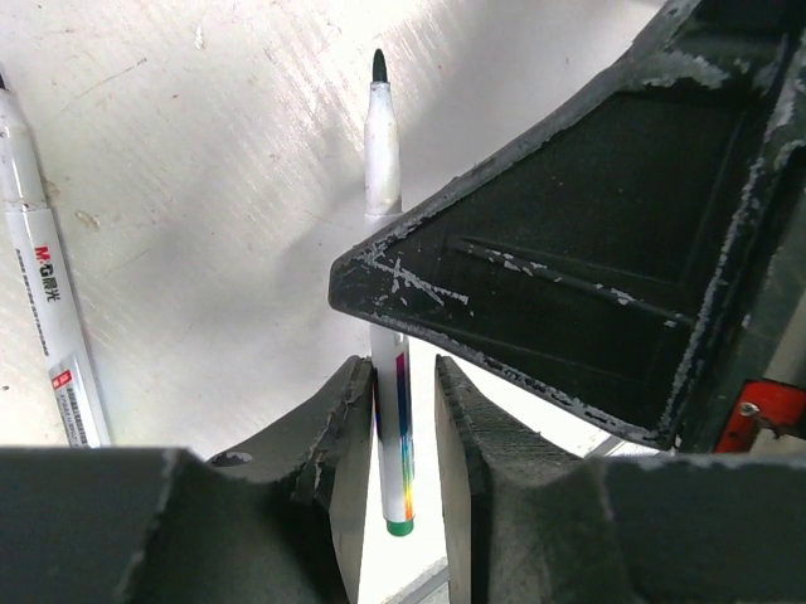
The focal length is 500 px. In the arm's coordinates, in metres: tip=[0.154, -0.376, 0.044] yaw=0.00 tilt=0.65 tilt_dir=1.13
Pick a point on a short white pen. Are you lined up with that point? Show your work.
Short white pen: pixel (32, 225)
Going straight down, the gripper lands at: (403, 366)
Gap right in the picture ≈ -0.095 m
Gap up in the picture ≈ 0.045 m
Picture right, in the arm's axes = (cos(yaw), sin(yaw)) = (cos(0.00), sin(0.00)) = (1.000, 0.000)
Picture up, in the arm's axes = (-sin(yaw), cos(yaw)) = (0.000, 1.000)
Move = gap right × picture right + gap up × picture up = -0.095 × (1.000, 0.000) + 0.045 × (0.000, 1.000) = (-0.095, 0.045) m
Target = tip + move = (0.154, -0.376) + (-0.095, 0.045) = (0.059, -0.331) m
Length of the move = √((-0.095)² + 0.045²) = 0.105 m
Lined up (within 0.02 m)? 0.105 ≥ 0.02, so no
